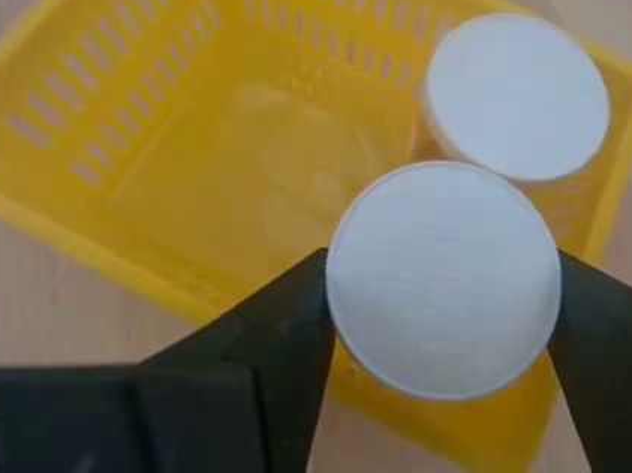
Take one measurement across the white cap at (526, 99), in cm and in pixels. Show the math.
Physical span ≈ 4.3 cm
Edge pixels: (432, 59), (606, 133)
Span in pixels = √((606 - 432)² + (133 - 59)²) = 189 px
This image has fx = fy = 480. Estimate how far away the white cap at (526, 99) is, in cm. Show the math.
Distance = focal length · physical span / span in pixels = 480 · 4.3 / 189 = 10.9 cm
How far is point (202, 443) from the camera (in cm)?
4.8
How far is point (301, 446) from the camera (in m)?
0.09
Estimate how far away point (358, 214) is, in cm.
9.4
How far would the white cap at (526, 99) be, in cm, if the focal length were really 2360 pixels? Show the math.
Distance = focal length · physical span / span in pixels = 2360 · 4.3 / 189 = 53.7 cm
